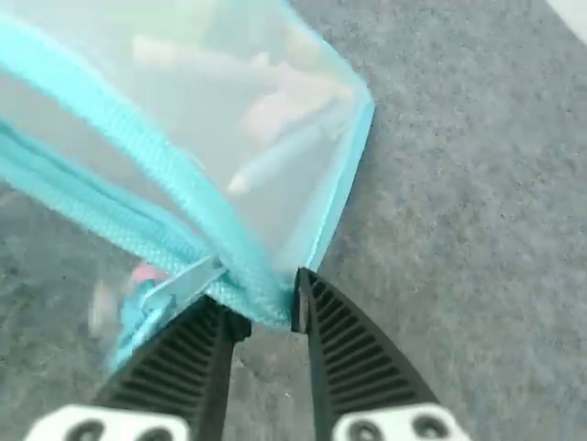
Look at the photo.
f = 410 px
Operator: Depth estimate for the surface at (351, 344), please.
Robot: Maybe 97 millimetres.
Operator: What distance is the surface at (501, 384) from the camera at?
Robot: Approximately 261 millimetres.
Operator: From the surface at (534, 333), how far is the surface at (314, 160)?
Robot: approx 187 millimetres
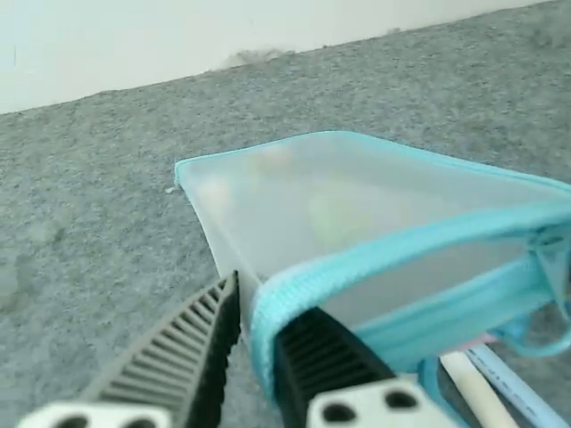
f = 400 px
Operator: Depth estimate for the surface at (347, 111), please.
Robot: Maybe 341 millimetres.
Operator: What distance is the surface at (105, 133) from the camera at?
Robot: Approximately 365 millimetres.
Operator: From the surface at (480, 73), how far is the surface at (347, 111)?
Robot: approx 124 millimetres
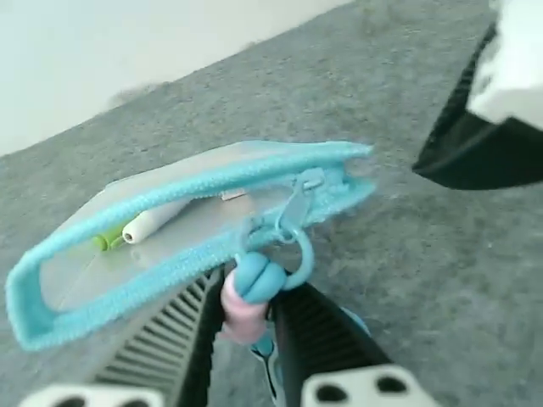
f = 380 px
Operator: Depth estimate for the surface at (231, 320), please.
Robot: Maybe 109 millimetres.
Operator: What distance is the surface at (99, 56) from the camera at?
Robot: Approximately 395 millimetres.
Operator: From the surface at (350, 353), how far is the surface at (523, 308)?
Robot: approx 156 millimetres
